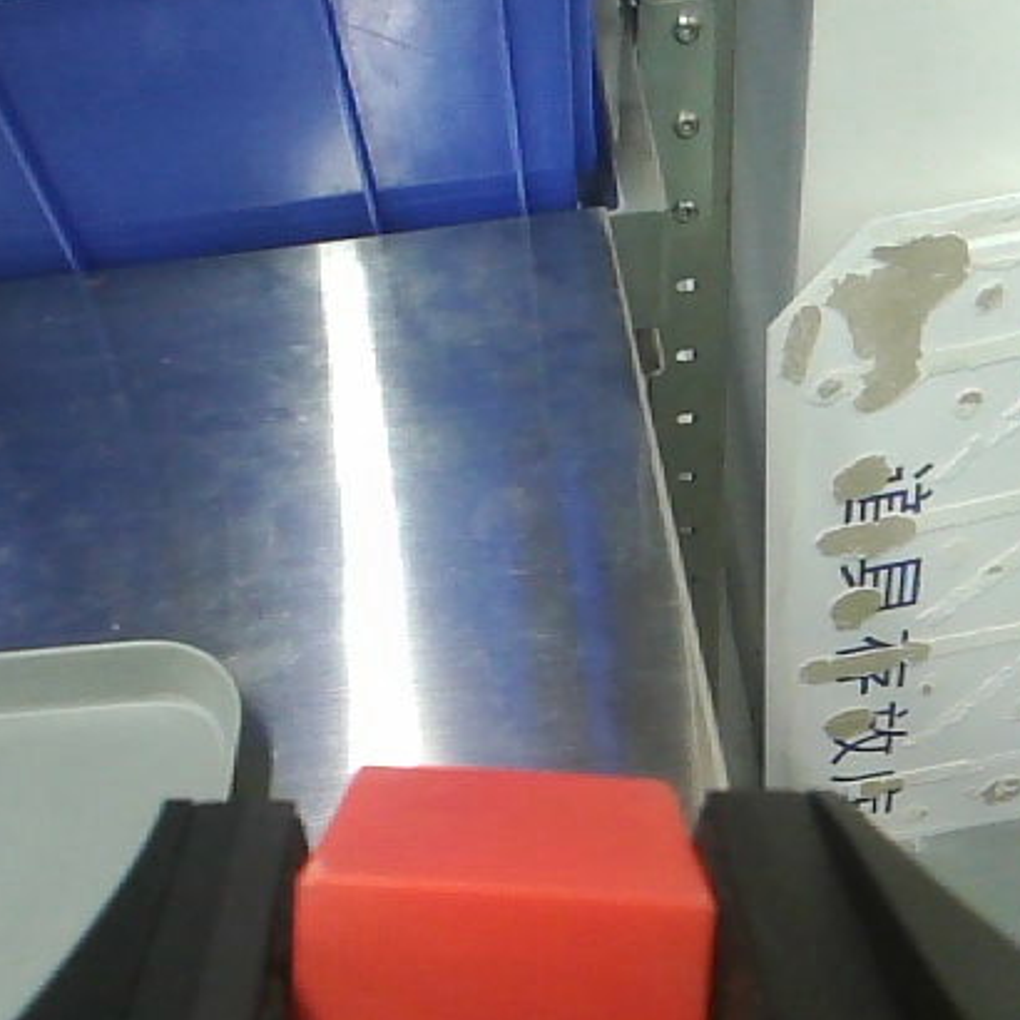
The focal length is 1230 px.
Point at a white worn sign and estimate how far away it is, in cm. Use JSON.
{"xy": [986, 369], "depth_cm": 83.2}
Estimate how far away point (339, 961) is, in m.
0.098
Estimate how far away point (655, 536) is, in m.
0.386
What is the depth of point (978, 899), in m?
1.141
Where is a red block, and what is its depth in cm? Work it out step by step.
Location: (506, 924)
Opposite edges: (297, 976), (707, 976)
Apparent span = 707 − 297 = 410 px
Physical span ≈ 3.3 cm
Depth = focal length × physical span / apparent span = 1230 × 3.3 / 410 = 9.9 cm
